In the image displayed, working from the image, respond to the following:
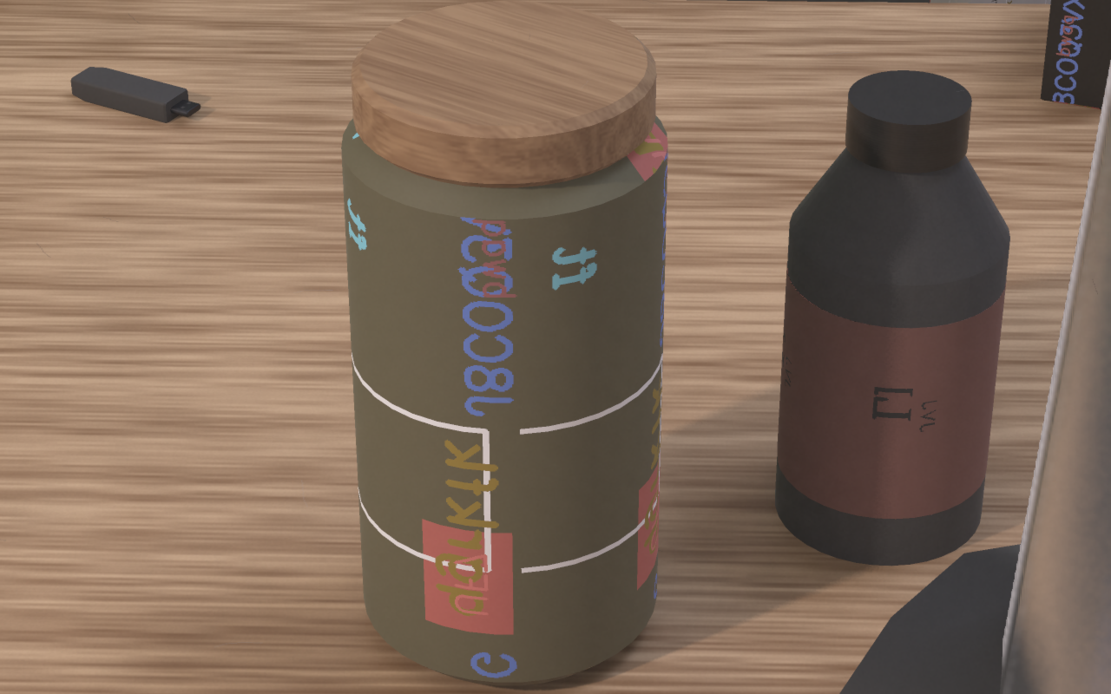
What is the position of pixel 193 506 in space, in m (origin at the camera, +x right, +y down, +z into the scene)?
(-0.097, 0.043, 0.698)

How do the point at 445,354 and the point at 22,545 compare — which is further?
the point at 22,545

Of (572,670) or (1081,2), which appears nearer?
(572,670)

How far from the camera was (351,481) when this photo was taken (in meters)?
0.71

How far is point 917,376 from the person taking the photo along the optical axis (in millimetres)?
644

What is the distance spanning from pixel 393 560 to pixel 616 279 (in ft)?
0.31

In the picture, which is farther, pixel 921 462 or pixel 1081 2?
pixel 1081 2

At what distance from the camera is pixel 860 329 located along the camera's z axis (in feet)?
2.10

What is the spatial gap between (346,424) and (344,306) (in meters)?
0.07

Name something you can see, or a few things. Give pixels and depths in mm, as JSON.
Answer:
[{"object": "jar", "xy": [507, 337], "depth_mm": 574}, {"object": "bottle", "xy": [891, 332], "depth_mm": 638}]

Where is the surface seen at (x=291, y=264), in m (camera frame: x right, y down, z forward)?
(-0.082, -0.026, 0.808)

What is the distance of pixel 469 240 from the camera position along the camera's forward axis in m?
0.56

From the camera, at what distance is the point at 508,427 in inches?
23.10

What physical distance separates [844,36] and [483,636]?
1.304ft

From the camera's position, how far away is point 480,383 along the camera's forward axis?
58.1 centimetres

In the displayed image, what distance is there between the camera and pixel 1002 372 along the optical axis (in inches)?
29.71

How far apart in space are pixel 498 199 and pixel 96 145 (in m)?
0.35

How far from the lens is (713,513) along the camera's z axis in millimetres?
695
